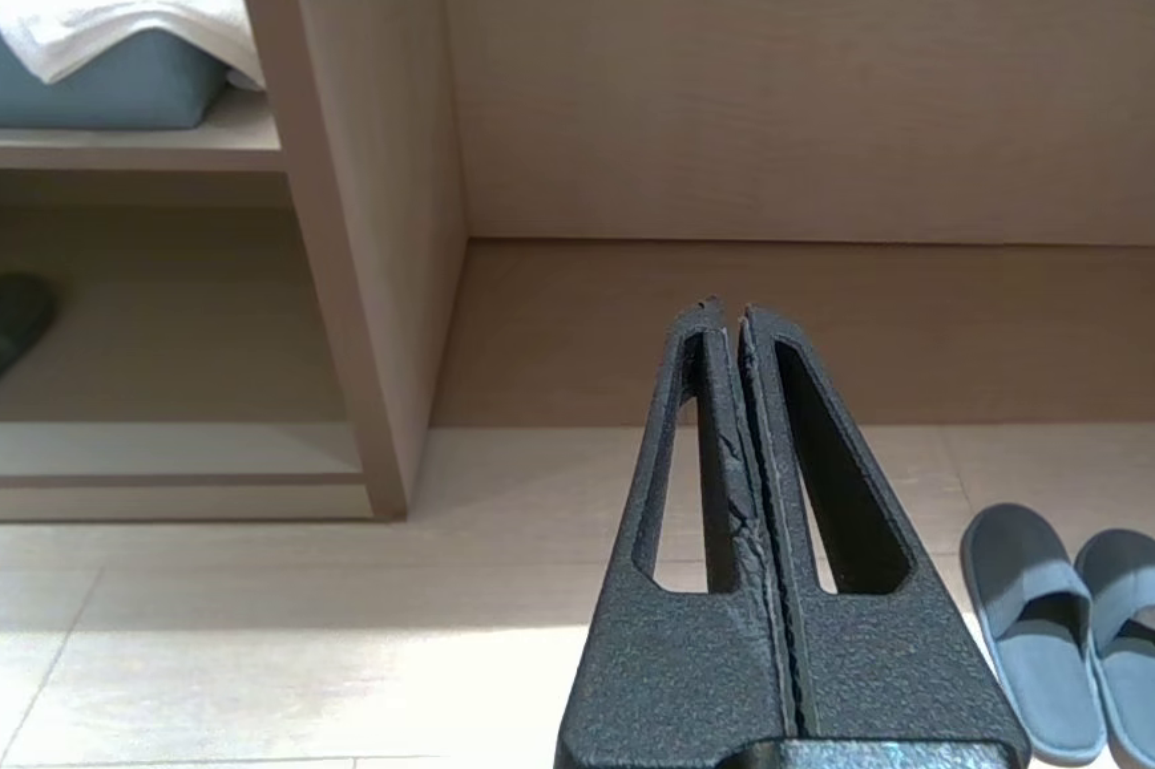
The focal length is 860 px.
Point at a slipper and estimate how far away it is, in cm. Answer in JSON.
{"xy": [1026, 586], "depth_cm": 80.9}
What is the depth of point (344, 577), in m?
0.853
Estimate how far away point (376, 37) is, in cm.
76.0
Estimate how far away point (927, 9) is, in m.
1.113
